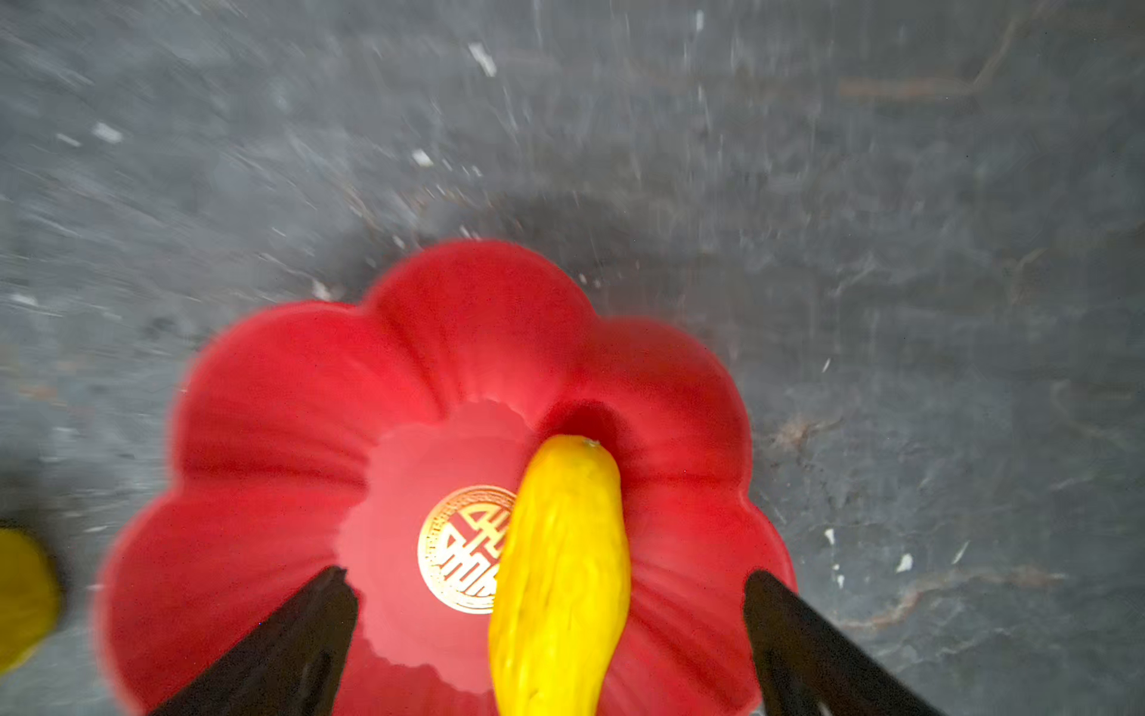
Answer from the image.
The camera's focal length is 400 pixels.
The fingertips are 4.1 inches off the tabletop.
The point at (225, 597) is 1.1 inches above the tabletop.
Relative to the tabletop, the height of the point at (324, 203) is 0.0 inches.
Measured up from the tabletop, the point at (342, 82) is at 0.0 inches.
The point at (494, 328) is 1.3 inches above the tabletop.
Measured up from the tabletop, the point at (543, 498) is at 1.7 inches.
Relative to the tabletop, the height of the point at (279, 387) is 1.2 inches.
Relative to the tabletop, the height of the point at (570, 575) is 2.1 inches.
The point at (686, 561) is 1.1 inches above the tabletop.
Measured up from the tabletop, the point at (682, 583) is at 1.1 inches.
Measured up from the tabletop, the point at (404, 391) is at 0.6 inches.
